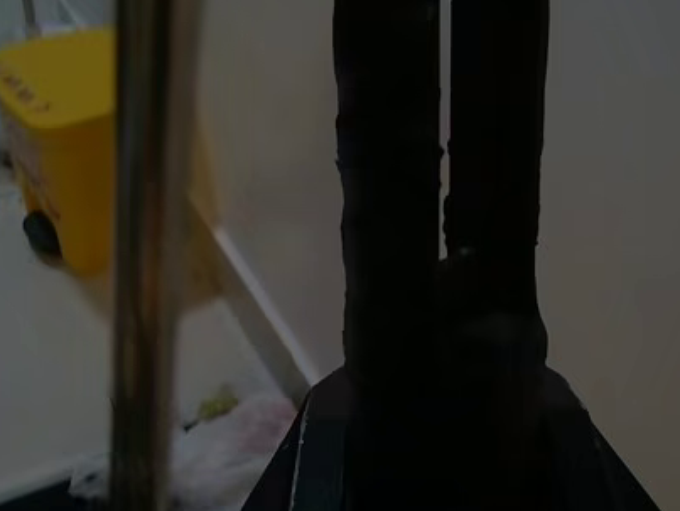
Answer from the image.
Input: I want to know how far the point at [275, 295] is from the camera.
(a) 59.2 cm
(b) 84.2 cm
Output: b
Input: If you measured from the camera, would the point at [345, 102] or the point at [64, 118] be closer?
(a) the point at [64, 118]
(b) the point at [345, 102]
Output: b
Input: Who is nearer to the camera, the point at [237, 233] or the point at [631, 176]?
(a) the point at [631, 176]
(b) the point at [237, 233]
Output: a
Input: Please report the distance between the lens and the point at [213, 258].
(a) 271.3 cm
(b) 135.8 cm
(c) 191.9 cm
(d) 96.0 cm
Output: d
